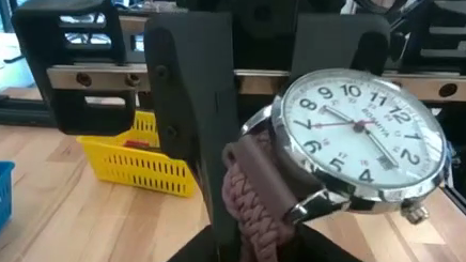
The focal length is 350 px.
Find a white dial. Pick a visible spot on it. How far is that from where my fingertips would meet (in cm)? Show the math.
Where the fingertips would meet: pixel (255, 237), depth ≈ 11.0 cm
White dial: pixel (364, 129), depth ≈ 7.4 cm
Forward = object depth - fingertip depth = 7.4 - 11.0 = -3.6 cm
Right of the fingertips ≈ 2.0 cm
Down from the fingertips ≈ -2.9 cm
Total distance = √(forward² + right² + down²) = √((-3.6)² + 2.0² + (-2.9)²) = 5.0 cm
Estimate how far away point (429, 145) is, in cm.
7.3
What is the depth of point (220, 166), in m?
0.09
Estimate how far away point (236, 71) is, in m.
0.13
